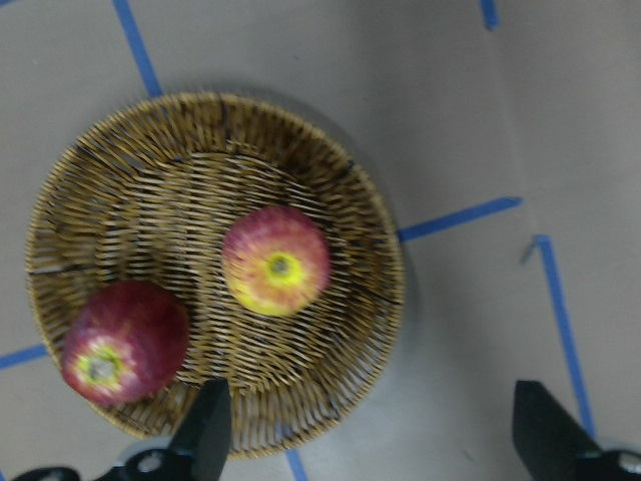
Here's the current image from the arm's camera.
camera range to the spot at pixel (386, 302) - 325 mm
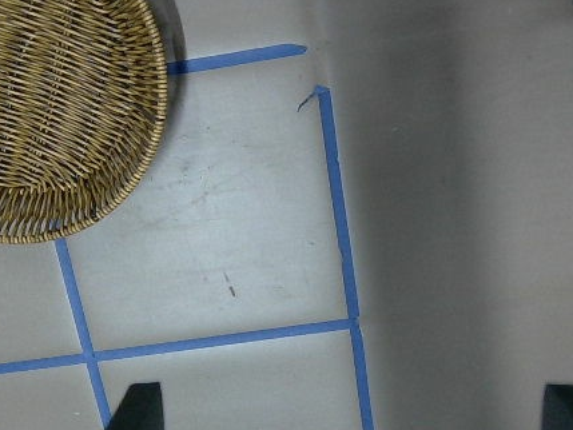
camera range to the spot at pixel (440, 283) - 526 mm
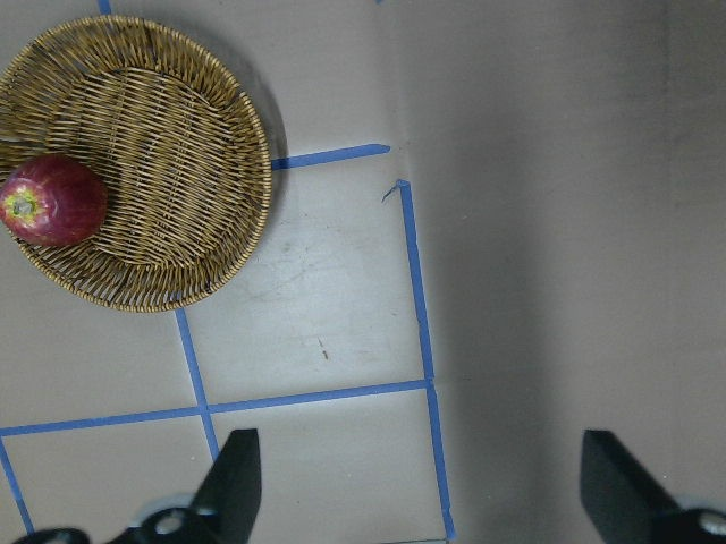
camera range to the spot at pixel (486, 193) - 482 mm
